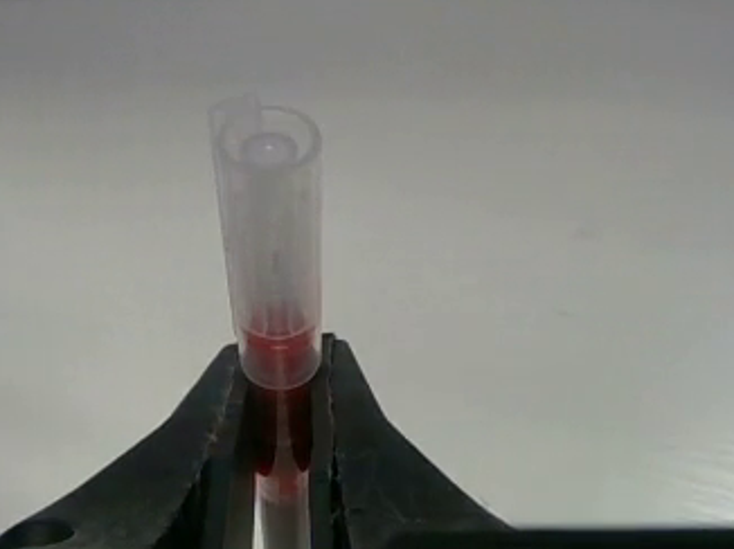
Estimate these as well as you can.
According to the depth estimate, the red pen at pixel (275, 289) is 0.118 m from the camera.
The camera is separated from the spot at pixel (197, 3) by 0.730 m.
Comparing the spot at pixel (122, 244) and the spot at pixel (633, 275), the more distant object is the spot at pixel (122, 244).
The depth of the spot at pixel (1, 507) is 0.558 m.
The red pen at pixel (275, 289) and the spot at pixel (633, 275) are 0.410 m apart.
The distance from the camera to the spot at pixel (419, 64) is 0.618 m.
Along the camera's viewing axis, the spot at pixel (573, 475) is 0.457 m out.
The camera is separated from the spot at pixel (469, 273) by 0.530 m.
